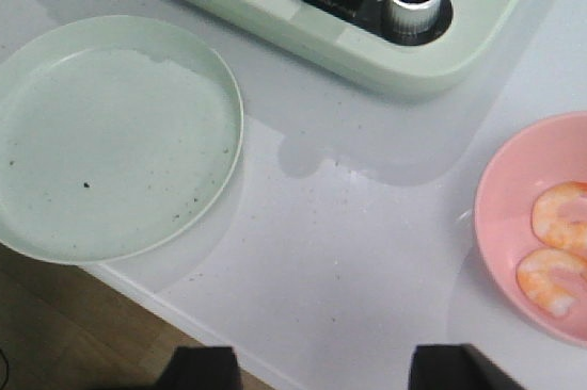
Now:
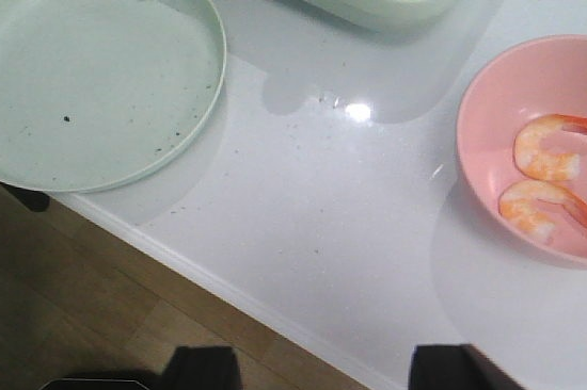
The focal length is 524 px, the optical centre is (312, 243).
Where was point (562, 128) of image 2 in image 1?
[581, 196]
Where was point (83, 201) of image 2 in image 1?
[104, 268]
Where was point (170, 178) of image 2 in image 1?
[188, 244]
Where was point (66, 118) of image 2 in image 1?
[86, 185]
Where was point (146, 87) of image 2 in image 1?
[164, 152]
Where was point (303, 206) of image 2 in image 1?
[320, 273]
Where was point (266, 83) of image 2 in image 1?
[282, 146]
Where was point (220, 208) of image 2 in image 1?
[237, 275]
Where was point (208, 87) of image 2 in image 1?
[225, 152]
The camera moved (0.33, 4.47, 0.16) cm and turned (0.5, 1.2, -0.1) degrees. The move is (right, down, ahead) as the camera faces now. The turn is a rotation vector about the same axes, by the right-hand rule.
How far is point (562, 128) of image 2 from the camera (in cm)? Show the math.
In image 1: (581, 196)
Lens distortion: small
Corrected for the turn = (581, 196) rotated by (-0.5, -1.2, 0.1) degrees = (567, 202)
Shift in y = 202 - 128 = 74 px
Pixels from centre = 202 - 243 = -41 px
Depth = (focal length × move down - pixels from centre × move ahead) / shift = (524 × 4.47 - (-41) × 0.16) / 74 = (2342.28 - (-6.56)) / 74 = 2348.84 / 74 = 31.7 cm
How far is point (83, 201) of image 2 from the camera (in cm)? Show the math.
In image 1: (104, 268)
Lens distortion: small
Corrected for the turn = (104, 268) rotated by (-0.5, -1.2, 0.1) degrees = (91, 272)
Shift in y = 272 - 201 = 71 px
Pixels from centre = 272 - 243 = 29 px
Depth = (focal length × move down - pixels from centre × move ahead) / shift = (524 × 4.47 - 29 × 0.16) / 71 = (2342.28 - 4.64) / 71 = 2337.64 / 71 = 32.9 cm
